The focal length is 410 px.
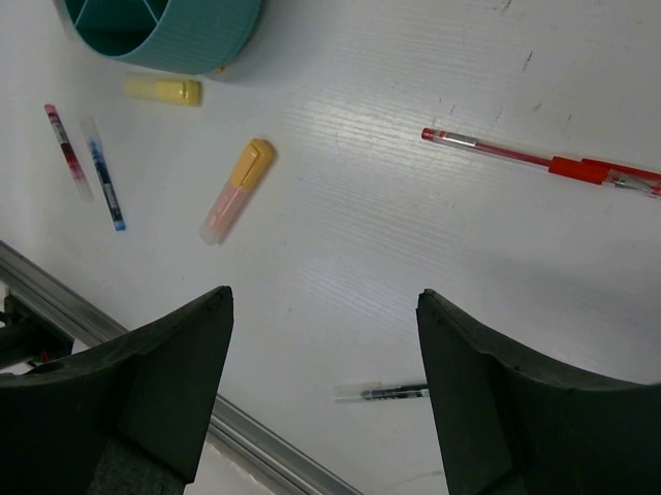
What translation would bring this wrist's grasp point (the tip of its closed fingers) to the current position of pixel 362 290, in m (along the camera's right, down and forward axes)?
(0.024, 0.018, 0.180)

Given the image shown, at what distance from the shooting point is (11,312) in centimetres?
65.3

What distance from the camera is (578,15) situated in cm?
22.8

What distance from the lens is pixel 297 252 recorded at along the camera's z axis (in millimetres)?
356

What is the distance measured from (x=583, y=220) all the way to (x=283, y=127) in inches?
9.24

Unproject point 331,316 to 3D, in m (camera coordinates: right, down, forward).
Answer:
(-0.007, 0.061, 0.349)

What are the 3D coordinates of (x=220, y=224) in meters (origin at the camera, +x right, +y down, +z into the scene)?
(-0.114, -0.019, 0.388)

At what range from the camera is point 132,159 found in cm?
45.4

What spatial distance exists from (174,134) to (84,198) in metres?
0.200

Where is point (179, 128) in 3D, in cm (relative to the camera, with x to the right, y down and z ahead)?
(-16.3, -11.8, 40.9)

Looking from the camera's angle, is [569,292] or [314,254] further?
[314,254]

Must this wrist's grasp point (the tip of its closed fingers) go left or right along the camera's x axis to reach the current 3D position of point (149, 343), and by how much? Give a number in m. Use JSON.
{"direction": "left", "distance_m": 0.037}

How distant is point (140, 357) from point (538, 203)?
0.243m

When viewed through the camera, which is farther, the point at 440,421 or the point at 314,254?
the point at 314,254

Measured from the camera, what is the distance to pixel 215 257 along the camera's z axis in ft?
1.349

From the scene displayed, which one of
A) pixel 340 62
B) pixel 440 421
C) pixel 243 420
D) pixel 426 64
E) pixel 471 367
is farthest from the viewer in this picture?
pixel 243 420

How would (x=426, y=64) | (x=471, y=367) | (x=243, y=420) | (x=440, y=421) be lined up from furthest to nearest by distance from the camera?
1. (x=243, y=420)
2. (x=426, y=64)
3. (x=440, y=421)
4. (x=471, y=367)

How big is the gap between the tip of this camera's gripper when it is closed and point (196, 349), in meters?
0.051

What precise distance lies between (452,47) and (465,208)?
10.6cm

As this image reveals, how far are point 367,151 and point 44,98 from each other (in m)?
0.484

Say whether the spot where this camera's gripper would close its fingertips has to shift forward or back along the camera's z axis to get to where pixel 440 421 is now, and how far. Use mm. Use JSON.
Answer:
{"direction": "back", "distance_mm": 33}

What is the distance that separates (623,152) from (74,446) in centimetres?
27.4

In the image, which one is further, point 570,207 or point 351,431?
point 351,431

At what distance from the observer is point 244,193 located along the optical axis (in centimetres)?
36.7

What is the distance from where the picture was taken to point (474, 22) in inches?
10.07

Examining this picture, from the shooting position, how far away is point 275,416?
404mm

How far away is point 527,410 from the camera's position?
0.202ft
